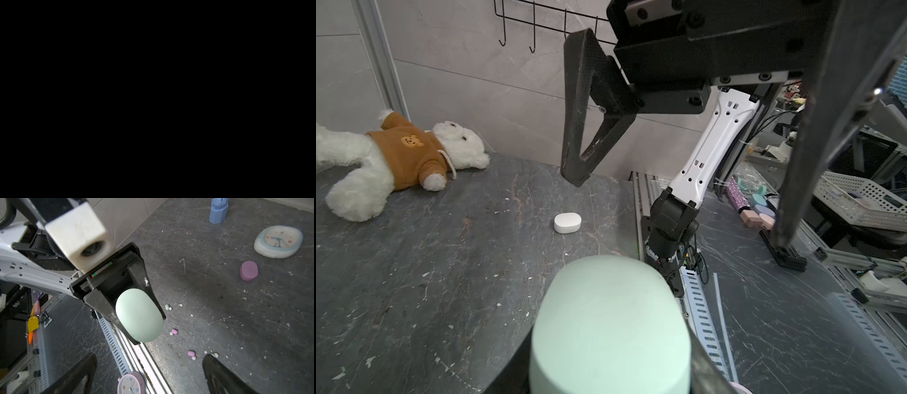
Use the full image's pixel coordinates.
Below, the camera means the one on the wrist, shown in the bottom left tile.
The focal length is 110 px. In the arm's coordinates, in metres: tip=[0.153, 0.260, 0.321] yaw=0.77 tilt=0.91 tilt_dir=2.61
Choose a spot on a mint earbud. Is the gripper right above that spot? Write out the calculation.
Mint earbud: pixel (168, 307)
Spot straight below the gripper: (179, 348)
Offset right in the picture: about -0.028 m
Offset up in the picture: about 0.133 m
Picture right, in the arm's axes = (cos(yaw), sin(yaw)) = (cos(0.77), sin(0.77)) = (0.718, 0.696)
Picture up, in the arm's axes = (-sin(yaw), cos(yaw)) = (-0.696, 0.718)
Move = offset right * picture right + offset up * picture up = -0.028 * (0.718, 0.696) + 0.133 * (-0.696, 0.718) = (-0.113, 0.076) m
New position = tip + move = (0.153, 0.260) + (-0.113, 0.076) = (0.040, 0.336) m
Distance to move = sqrt((-0.113)^2 + 0.076^2) = 0.136 m
Lined up (within 0.02 m)? 0.136 >= 0.02, so no
